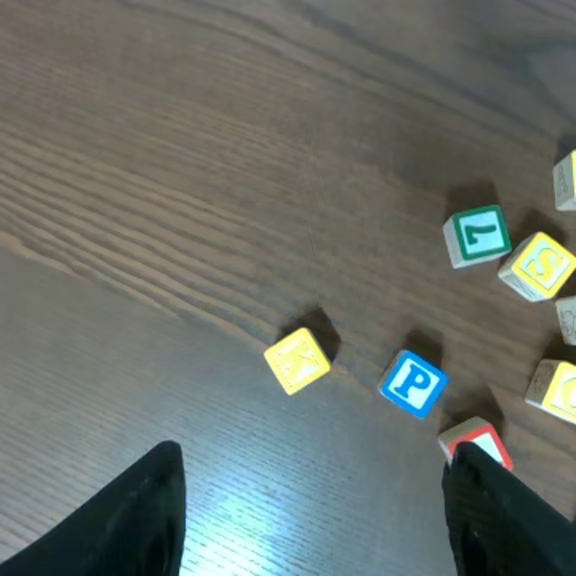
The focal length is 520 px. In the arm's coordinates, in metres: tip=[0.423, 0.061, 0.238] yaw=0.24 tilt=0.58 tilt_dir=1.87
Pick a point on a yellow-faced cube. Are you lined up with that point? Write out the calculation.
Yellow-faced cube: pixel (298, 360)
Where the gripper would land: (323, 388)
Error right in the image: about -0.015 m
Error up in the image: about 0.019 m
Image right, in the arm's axes = (cos(yaw), sin(yaw)) = (cos(0.24), sin(0.24)) = (0.971, 0.238)
Image up, in the arm's axes = (-sin(yaw), cos(yaw)) = (-0.238, 0.971)
Move = error right * image right + error up * image up = -0.015 * (0.971, 0.238) + 0.019 * (-0.238, 0.971) = (-0.019, 0.015) m
New position = tip + move = (0.423, 0.061) + (-0.019, 0.015) = (0.404, 0.076) m
Distance to move = sqrt((-0.019)^2 + 0.015^2) = 0.024 m
Lined up (within 0.02 m)? 0.024 >= 0.02, so no
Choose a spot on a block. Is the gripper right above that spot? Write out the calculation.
Block: pixel (536, 271)
Where the gripper would land: (323, 388)
Error right in the image: about 0.127 m
Error up in the image: about 0.072 m
Image right, in the arm's axes = (cos(yaw), sin(yaw)) = (cos(0.24), sin(0.24)) = (0.971, 0.238)
Image up, in the arm's axes = (-sin(yaw), cos(yaw)) = (-0.238, 0.971)
Move = error right * image right + error up * image up = 0.127 * (0.971, 0.238) + 0.072 * (-0.238, 0.971) = (0.106, 0.100) m
New position = tip + move = (0.423, 0.061) + (0.106, 0.100) = (0.529, 0.161) m
Distance to move = sqrt(0.106^2 + 0.100^2) = 0.146 m
Lined up (within 0.02 m)? 0.146 >= 0.02, so no
